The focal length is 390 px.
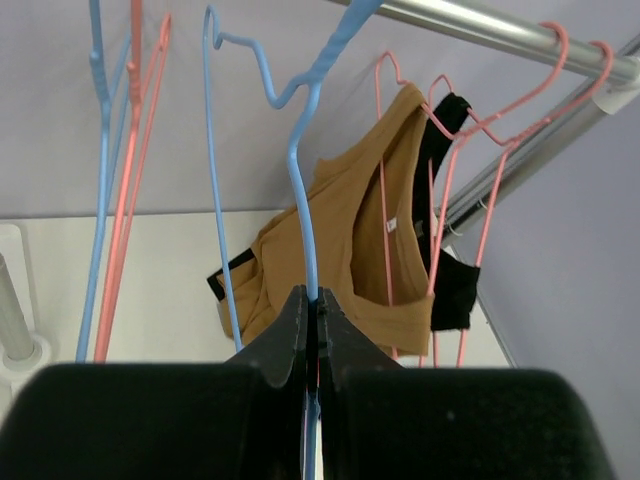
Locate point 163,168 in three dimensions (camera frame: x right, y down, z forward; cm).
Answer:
(-22.5, -10.7, 55.3)

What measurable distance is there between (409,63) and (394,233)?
10.32 inches

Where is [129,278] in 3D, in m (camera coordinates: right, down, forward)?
(-0.282, 0.051, 0.570)

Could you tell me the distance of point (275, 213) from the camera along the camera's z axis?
74.7 centimetres

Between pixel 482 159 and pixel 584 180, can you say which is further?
pixel 482 159

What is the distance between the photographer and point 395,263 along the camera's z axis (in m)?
0.393

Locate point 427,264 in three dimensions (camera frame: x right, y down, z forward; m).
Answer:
(0.110, 0.022, 0.404)

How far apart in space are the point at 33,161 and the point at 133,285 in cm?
20.4

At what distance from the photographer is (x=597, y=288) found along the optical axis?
723 millimetres

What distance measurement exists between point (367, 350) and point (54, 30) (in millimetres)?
422

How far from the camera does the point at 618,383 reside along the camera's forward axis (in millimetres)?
704

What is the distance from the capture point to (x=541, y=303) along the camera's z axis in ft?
2.684

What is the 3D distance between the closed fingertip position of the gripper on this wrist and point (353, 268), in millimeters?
303

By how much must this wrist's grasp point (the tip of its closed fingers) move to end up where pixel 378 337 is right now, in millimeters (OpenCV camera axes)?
(56, 70, 220)

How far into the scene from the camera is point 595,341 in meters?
0.732

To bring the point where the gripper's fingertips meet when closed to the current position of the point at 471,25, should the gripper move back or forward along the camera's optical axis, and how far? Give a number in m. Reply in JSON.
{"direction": "forward", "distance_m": 0.075}

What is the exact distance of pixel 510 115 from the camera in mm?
714

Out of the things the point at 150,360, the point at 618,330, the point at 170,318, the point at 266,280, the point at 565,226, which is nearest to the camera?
the point at 150,360

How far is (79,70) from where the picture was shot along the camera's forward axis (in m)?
0.386

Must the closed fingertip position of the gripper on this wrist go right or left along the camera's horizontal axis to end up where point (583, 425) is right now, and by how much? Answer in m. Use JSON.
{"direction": "right", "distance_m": 0.023}

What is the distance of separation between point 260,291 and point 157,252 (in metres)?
0.172

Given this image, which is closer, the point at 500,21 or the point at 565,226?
the point at 500,21

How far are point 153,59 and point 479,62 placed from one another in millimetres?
440

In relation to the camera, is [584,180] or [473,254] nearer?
[584,180]

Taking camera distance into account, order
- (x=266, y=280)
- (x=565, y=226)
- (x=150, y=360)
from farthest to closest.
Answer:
(x=565, y=226), (x=266, y=280), (x=150, y=360)

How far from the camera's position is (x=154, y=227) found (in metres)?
0.628

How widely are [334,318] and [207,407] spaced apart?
0.076 metres
